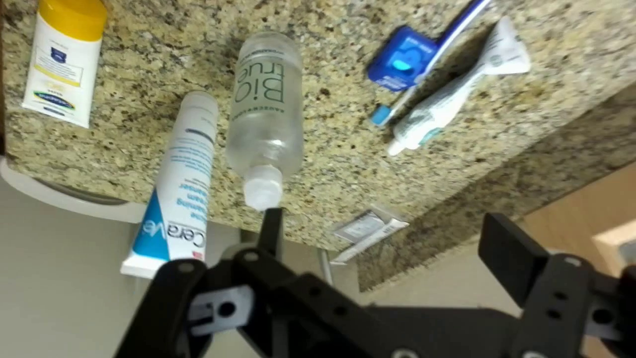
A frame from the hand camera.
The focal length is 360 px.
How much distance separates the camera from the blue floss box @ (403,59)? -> 338 mm
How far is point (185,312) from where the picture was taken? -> 90 mm
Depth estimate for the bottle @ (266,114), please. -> 271 mm
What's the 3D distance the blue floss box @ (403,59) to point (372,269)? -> 411 mm
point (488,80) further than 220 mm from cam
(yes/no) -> Yes
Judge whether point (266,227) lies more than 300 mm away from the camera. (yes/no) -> No
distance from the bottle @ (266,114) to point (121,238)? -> 1510 mm
